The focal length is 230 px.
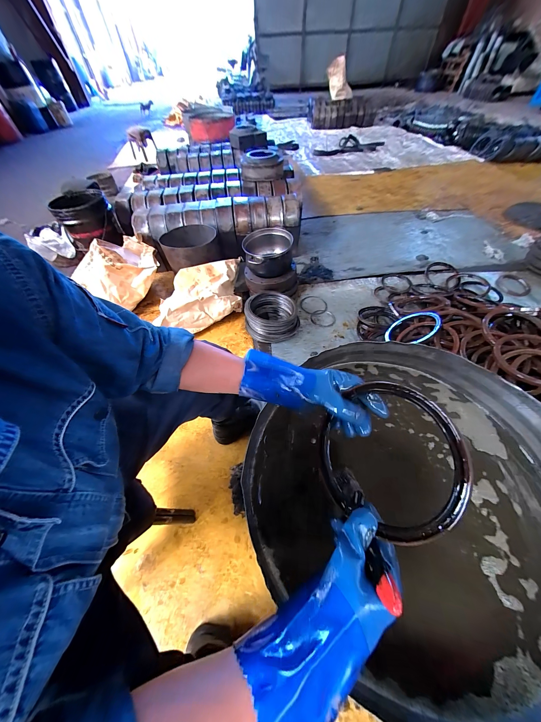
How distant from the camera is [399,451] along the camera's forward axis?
1.569 feet

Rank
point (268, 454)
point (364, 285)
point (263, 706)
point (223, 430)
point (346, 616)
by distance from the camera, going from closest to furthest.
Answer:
point (263, 706), point (346, 616), point (268, 454), point (223, 430), point (364, 285)

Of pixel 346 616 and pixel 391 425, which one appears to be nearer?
pixel 346 616

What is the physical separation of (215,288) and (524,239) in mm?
2218

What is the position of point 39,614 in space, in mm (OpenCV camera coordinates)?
(-167, 183, 167)

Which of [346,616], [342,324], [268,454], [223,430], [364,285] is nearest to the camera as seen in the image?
[346,616]

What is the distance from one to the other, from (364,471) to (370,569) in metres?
0.24

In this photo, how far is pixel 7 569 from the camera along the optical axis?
170mm

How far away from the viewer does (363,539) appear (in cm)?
28.1

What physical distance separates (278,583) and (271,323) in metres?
0.73

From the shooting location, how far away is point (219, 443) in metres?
0.79

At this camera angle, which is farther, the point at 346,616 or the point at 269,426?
the point at 269,426

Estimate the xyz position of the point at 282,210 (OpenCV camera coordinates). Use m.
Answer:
(0.070, -0.865, 1.322)

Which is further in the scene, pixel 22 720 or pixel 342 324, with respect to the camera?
pixel 342 324

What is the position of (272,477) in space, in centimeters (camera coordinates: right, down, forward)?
(0.4, 23.2, 45.7)

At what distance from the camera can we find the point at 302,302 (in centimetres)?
114.9

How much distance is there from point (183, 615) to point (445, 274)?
1.78 metres

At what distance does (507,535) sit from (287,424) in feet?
1.38

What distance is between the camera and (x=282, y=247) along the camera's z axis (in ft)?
3.64

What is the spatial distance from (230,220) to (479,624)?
1670 mm

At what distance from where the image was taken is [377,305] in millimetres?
1126

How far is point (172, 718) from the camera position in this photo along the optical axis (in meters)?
0.19

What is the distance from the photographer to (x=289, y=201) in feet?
4.51
